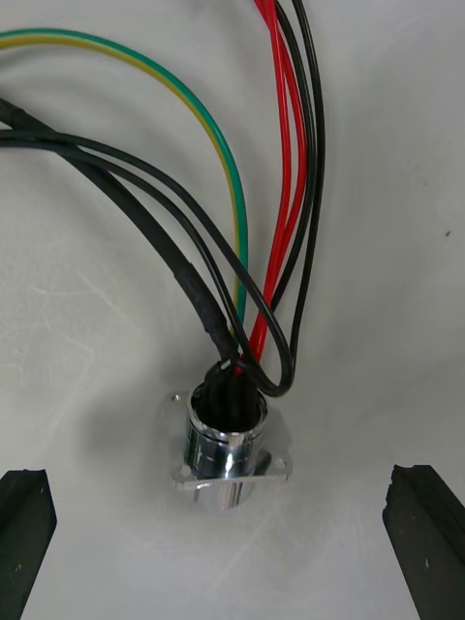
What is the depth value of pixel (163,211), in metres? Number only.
0.111

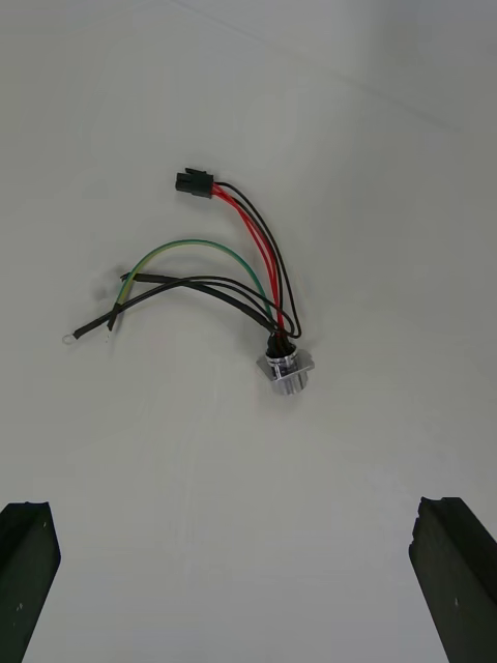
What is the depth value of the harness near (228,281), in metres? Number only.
0.268

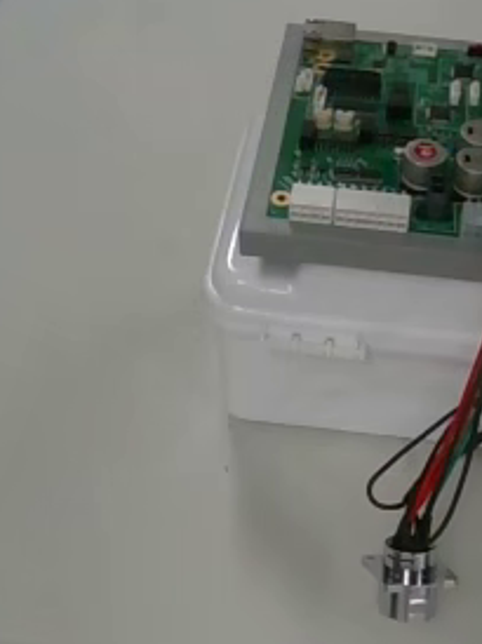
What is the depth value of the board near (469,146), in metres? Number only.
0.393

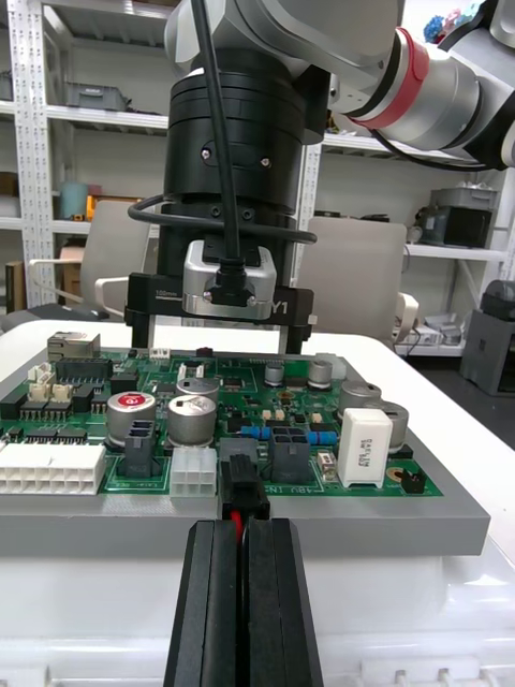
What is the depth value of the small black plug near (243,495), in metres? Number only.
0.113

